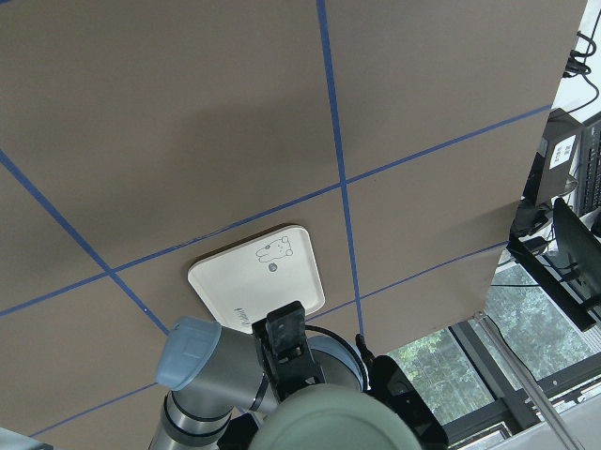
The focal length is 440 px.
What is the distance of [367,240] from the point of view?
0.860 m

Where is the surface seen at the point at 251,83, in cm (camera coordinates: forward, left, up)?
(53.3, 6.0, 17.5)

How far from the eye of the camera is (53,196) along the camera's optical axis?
21.75 inches

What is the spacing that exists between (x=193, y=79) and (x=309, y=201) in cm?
28.8

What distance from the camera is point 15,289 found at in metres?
0.644

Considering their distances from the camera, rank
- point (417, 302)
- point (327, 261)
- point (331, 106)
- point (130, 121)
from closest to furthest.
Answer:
1. point (130, 121)
2. point (331, 106)
3. point (327, 261)
4. point (417, 302)

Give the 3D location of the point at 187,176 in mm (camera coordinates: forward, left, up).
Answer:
(602, 156, 69)

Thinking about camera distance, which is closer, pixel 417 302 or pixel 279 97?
pixel 279 97

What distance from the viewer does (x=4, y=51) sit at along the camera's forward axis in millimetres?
419

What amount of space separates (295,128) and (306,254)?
0.288 meters

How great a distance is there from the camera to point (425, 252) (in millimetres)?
974

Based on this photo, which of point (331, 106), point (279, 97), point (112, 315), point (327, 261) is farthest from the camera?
point (327, 261)

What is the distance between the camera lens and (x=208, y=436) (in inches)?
20.14

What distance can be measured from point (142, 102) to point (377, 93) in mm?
311

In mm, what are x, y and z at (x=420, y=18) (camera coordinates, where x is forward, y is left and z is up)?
(546, -150, 262)

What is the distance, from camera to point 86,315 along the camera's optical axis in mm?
738

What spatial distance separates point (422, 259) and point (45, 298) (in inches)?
29.26

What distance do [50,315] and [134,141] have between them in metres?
0.364

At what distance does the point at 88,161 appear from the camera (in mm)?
535

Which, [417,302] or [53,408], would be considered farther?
[417,302]

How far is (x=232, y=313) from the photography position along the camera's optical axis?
88.1cm

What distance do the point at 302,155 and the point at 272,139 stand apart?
0.197 feet

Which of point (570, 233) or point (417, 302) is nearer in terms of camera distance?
point (570, 233)
